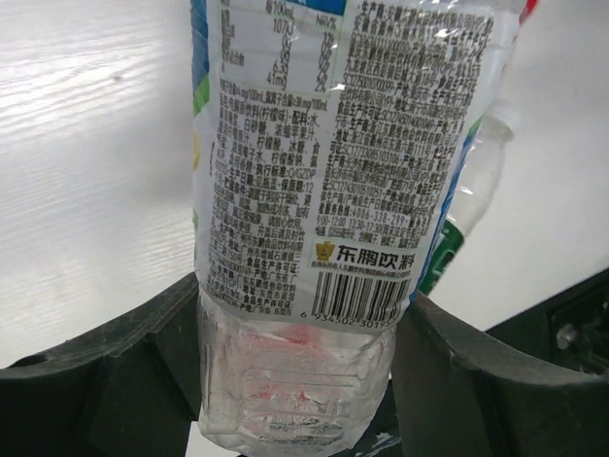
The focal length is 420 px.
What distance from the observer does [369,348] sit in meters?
0.104

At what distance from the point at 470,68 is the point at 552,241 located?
0.426m

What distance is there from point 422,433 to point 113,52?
25.8 cm

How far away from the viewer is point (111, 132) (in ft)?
0.853

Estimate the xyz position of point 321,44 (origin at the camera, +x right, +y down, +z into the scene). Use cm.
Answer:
(0.3, -3.0, 6.9)

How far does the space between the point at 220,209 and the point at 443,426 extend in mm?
62

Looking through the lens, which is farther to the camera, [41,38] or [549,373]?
[41,38]

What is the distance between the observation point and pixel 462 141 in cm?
8.0

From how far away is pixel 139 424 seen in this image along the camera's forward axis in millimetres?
86

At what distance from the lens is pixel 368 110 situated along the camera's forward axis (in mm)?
75

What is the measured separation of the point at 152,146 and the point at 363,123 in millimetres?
225

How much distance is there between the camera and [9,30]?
0.757 feet

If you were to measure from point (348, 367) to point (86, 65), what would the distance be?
0.236 m

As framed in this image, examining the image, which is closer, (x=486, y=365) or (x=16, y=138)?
(x=486, y=365)

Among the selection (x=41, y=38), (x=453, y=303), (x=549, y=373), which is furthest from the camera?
(x=453, y=303)

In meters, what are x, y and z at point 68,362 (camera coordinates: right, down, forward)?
(-0.040, 0.023, 0.072)

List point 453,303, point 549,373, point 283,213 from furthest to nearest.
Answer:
point 453,303 → point 283,213 → point 549,373

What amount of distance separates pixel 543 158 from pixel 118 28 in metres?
0.372

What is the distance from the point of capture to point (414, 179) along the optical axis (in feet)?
0.266

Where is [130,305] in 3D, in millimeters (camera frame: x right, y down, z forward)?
(-119, 53, 289)

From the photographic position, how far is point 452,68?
0.072 metres

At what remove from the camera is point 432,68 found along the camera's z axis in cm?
7.2

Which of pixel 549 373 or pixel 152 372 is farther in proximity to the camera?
pixel 152 372
